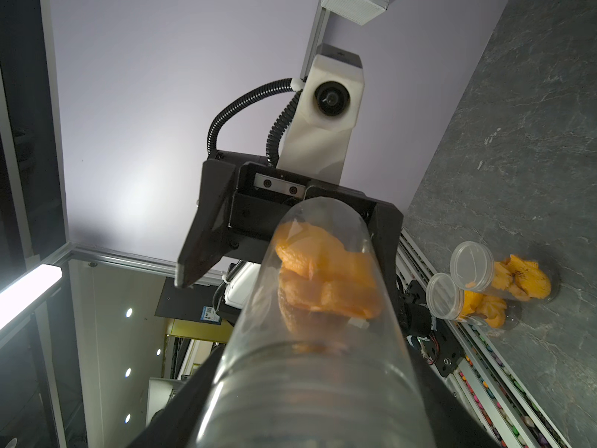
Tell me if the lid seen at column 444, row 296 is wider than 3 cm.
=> yes
